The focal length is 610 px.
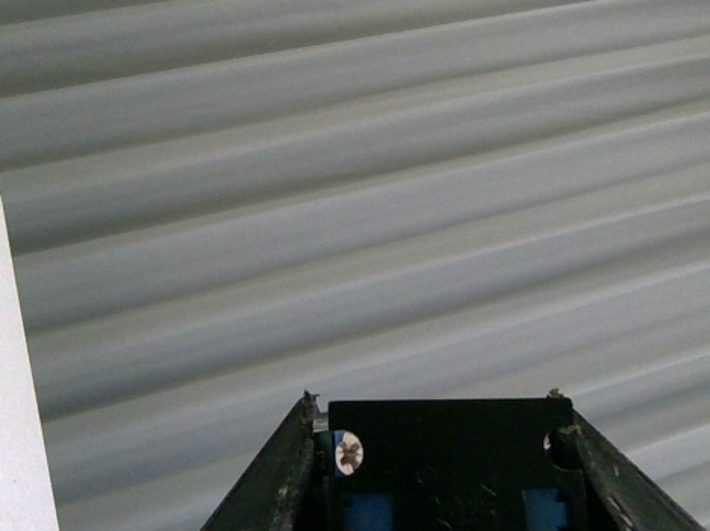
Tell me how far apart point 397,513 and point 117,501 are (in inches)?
35.99

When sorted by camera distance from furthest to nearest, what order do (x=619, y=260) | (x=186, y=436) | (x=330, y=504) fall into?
(x=619, y=260), (x=186, y=436), (x=330, y=504)

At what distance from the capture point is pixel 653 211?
3.569 feet

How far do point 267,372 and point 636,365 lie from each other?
2.078 feet

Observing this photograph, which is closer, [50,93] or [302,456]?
[302,456]

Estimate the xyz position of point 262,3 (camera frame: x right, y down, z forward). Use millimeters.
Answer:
(-157, -447, 1056)

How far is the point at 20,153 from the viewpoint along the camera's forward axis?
0.952 meters

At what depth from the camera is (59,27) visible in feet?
3.269

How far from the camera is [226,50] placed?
3.425 feet

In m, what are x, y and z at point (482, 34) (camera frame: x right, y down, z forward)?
(0.230, -0.417, 1.102)

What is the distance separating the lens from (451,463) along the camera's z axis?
0.078m

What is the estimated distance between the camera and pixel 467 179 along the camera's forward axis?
1.047m

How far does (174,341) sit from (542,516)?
90.7 centimetres

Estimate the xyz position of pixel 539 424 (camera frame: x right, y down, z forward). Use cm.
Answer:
(2.5, 2.2, 8.1)

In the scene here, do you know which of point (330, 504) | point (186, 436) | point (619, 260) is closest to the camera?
point (330, 504)

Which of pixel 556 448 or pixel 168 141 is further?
pixel 168 141

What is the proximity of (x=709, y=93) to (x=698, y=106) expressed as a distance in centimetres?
4.0

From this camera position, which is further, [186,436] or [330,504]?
[186,436]

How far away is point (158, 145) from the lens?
3.232 ft

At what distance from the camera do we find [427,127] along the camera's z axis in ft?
3.450

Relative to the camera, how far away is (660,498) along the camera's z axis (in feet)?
0.239

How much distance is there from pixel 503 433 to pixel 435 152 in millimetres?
1006

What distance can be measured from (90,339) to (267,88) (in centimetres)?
49.2
